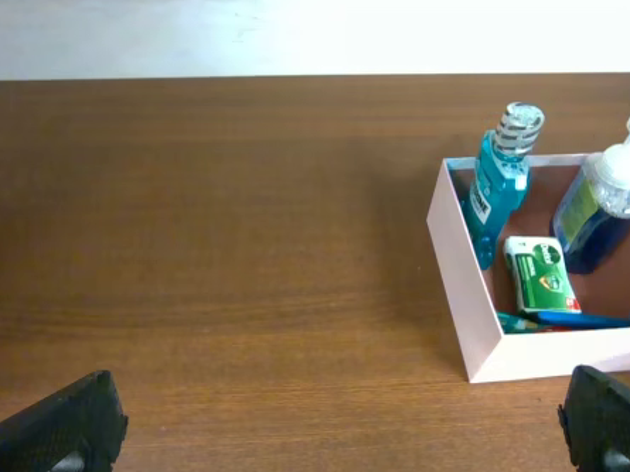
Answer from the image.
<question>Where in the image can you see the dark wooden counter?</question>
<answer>column 176, row 259</answer>
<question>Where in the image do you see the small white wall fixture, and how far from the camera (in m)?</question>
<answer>The camera can't see the small white wall fixture from here.</answer>
